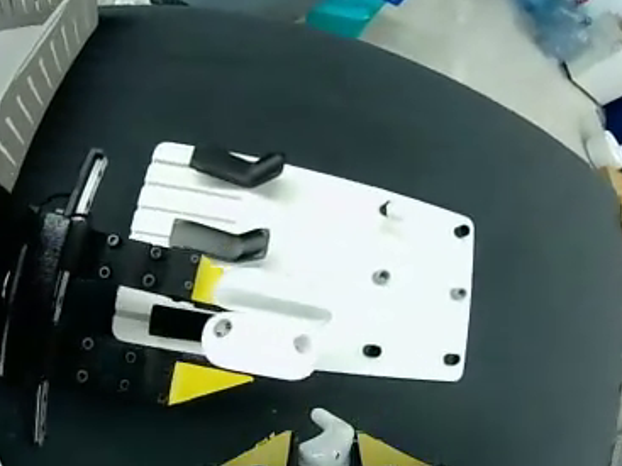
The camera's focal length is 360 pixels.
Query: what is distance of the spot at <265, 99> to the camera
[cm] Answer in JSON.
Result: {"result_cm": 31.7}
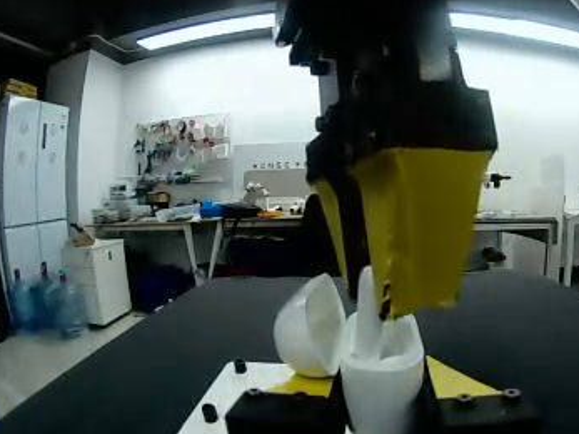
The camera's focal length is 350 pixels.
Query: what is distance of the spot at <202, 186> to the camera
[cm] Answer in JSON.
Result: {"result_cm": 337.2}
